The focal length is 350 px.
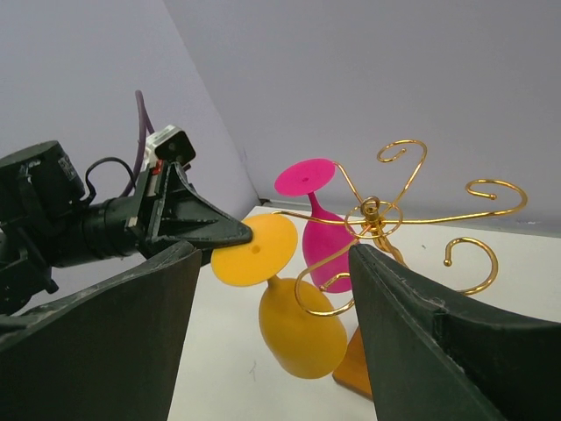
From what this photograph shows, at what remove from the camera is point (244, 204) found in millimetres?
1077

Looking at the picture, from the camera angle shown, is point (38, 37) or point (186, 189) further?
point (38, 37)

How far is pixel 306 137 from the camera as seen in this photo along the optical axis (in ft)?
2.749

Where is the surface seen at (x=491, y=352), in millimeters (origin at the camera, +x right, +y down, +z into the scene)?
(34, 23, 54)

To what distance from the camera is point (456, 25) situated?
52.4cm

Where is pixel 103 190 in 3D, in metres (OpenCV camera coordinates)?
(-0.375, -0.037, 0.736)

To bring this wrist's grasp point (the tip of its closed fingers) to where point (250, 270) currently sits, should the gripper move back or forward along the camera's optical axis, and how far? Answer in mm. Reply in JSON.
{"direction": "forward", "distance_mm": 115}

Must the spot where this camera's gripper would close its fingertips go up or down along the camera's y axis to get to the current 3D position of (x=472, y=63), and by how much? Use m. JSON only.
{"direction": "up", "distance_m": 0.249}

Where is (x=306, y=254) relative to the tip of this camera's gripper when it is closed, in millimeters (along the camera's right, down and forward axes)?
(41, 45, 319)

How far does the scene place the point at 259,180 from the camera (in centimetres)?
106.1

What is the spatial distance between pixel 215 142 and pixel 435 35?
1.972ft

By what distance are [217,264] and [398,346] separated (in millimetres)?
203

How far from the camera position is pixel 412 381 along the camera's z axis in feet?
0.277

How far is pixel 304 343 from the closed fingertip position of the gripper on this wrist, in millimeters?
200

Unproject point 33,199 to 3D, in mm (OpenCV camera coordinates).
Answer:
(-208, -7, 289)

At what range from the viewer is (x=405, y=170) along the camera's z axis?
74.7 centimetres

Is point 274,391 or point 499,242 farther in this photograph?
point 499,242

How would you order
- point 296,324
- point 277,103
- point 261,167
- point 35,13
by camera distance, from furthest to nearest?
point 261,167
point 277,103
point 35,13
point 296,324

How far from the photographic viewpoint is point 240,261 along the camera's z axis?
0.275m

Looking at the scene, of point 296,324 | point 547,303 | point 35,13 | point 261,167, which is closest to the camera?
point 296,324

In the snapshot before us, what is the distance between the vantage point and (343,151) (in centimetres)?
80.6

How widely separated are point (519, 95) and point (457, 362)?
622 mm

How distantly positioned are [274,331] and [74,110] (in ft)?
2.015

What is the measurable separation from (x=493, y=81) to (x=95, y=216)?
1.968ft

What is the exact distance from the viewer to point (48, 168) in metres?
0.292

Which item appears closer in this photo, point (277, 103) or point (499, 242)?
point (499, 242)

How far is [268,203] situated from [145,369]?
1000mm
